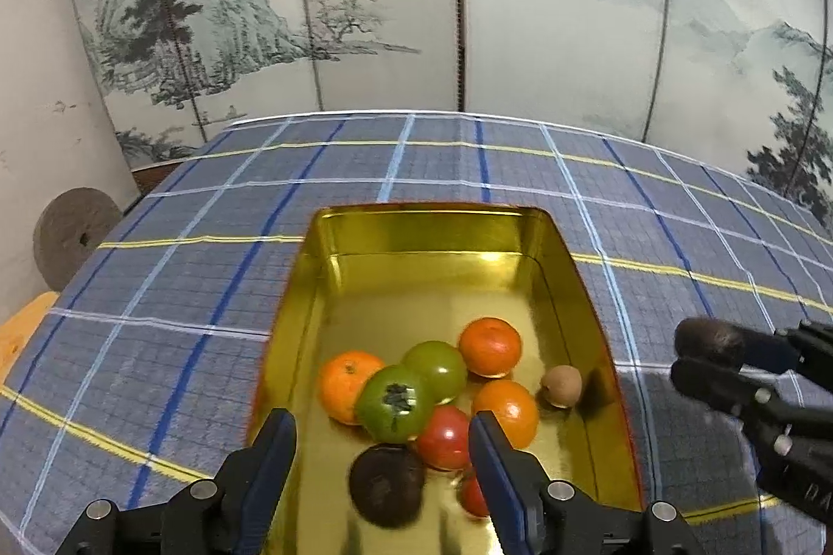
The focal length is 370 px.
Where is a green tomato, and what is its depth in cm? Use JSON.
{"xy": [393, 408], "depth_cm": 15.6}
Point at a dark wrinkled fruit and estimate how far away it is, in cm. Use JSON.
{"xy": [386, 476], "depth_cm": 16.1}
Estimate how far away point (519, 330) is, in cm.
24.3
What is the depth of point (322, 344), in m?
0.247
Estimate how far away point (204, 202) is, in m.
0.398
